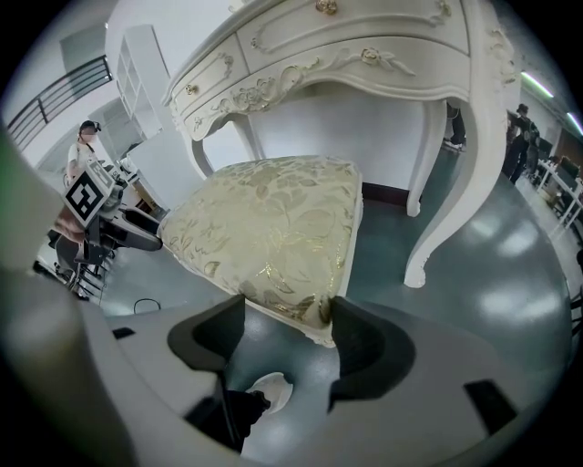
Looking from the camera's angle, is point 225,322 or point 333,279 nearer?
point 225,322

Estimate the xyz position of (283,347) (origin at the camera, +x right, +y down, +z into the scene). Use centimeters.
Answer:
(-2.1, 39.0, 37.8)

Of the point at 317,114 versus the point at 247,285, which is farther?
the point at 317,114

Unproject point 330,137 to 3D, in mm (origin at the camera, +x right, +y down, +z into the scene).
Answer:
(198, -464, 586)

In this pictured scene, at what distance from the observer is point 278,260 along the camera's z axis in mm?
98

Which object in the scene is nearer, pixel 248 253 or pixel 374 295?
pixel 248 253

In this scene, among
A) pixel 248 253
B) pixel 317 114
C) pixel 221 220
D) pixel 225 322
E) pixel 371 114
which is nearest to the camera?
pixel 225 322

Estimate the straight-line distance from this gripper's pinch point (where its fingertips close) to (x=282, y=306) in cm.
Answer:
2.5

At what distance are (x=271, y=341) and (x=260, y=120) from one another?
3.472 ft

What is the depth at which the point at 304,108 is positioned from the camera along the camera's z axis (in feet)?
1.716

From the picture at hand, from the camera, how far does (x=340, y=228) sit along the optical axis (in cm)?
10.4

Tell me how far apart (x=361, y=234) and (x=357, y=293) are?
279 millimetres

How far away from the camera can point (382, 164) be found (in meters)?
0.558

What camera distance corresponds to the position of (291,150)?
74.8 centimetres

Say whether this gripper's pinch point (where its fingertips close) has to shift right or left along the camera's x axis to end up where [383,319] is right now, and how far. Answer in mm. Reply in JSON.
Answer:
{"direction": "right", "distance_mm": 49}

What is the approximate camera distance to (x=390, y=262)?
488 mm

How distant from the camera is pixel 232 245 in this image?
11.3 centimetres

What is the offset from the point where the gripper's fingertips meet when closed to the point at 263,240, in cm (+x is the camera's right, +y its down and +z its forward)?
(-1.4, -4.6, 0.3)

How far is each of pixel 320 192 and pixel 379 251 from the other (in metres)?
0.560

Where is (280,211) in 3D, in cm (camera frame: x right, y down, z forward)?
(-0.9, -1.8, 12.3)

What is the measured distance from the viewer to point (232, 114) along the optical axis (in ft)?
1.801

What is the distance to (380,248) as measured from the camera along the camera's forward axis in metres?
0.541

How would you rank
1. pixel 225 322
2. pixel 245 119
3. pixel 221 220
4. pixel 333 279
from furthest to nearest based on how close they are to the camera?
1. pixel 245 119
2. pixel 221 220
3. pixel 333 279
4. pixel 225 322

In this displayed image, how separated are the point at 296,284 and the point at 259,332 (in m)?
0.493

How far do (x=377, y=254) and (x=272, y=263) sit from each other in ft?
1.926

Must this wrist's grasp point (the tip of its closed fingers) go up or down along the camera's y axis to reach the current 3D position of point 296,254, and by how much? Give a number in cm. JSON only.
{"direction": "up", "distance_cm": 3.7}

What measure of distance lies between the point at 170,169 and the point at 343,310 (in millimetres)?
1404
